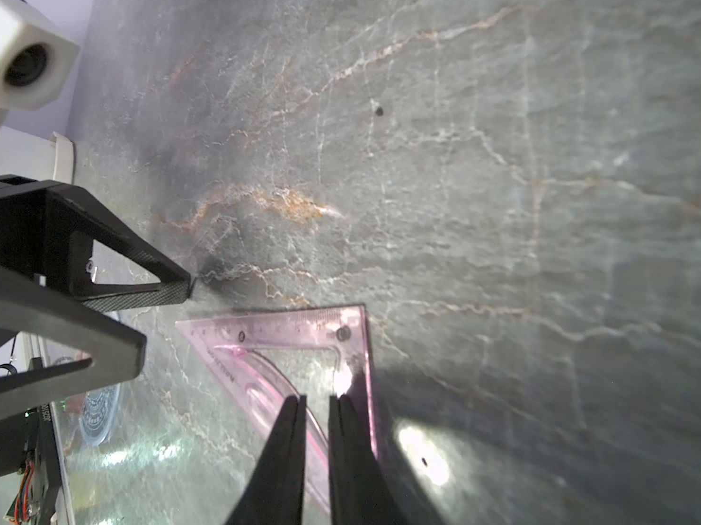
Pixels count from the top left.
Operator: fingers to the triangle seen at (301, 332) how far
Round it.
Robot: 0.03 m.
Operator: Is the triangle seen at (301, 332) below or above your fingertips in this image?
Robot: Above.
